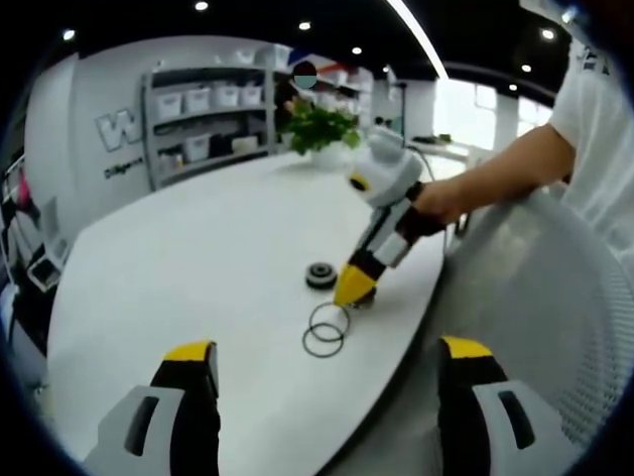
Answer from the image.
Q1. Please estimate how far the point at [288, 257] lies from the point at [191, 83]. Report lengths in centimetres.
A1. Somewhere around 281.5 centimetres.

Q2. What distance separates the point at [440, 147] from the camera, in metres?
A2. Close to 2.756 metres.

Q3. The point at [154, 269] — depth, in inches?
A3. Looks like 12.5 inches.

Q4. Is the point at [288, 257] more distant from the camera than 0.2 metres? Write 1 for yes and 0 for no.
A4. 1

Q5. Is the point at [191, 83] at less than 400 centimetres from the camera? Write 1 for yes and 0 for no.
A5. 1

